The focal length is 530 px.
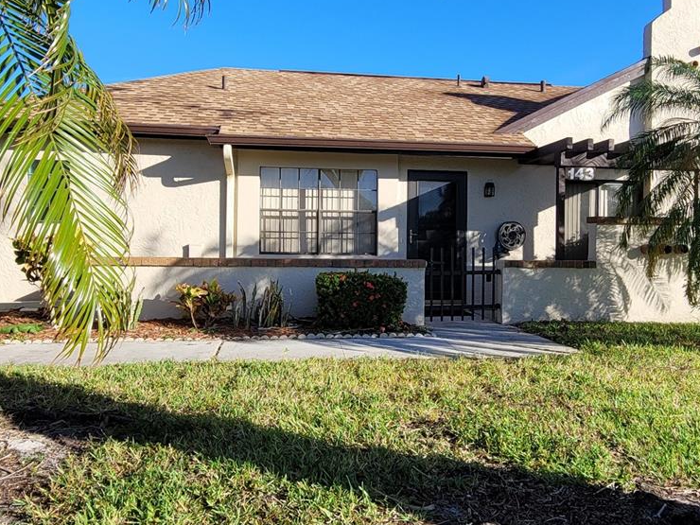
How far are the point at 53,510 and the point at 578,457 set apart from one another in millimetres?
3221

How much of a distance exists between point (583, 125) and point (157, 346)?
9285 mm

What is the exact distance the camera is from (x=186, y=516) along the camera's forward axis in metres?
2.88

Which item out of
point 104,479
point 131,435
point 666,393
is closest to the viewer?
point 104,479

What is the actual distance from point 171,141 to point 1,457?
23.9 feet

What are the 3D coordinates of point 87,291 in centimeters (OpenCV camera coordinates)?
(-137, 15, 286)

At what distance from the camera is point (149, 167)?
10.0 metres

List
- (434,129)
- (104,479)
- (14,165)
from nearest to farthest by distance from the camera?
1. (14,165)
2. (104,479)
3. (434,129)

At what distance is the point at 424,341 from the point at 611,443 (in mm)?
3993

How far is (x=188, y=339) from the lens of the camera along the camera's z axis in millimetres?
7914

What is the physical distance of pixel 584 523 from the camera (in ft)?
9.20

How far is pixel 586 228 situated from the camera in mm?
11482

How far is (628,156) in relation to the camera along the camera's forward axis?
894 centimetres

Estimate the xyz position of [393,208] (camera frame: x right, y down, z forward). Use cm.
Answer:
(89, -109, 1057)

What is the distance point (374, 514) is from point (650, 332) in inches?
280

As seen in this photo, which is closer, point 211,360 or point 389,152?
point 211,360

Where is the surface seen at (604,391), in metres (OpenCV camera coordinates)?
(2.47, 1.24, 5.08)

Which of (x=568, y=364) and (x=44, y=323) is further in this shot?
(x=44, y=323)

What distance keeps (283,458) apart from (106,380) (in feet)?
9.18

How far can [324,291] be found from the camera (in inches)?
334

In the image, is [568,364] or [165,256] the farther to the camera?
[165,256]

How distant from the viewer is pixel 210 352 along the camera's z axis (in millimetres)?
7051

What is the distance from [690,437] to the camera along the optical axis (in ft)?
13.0
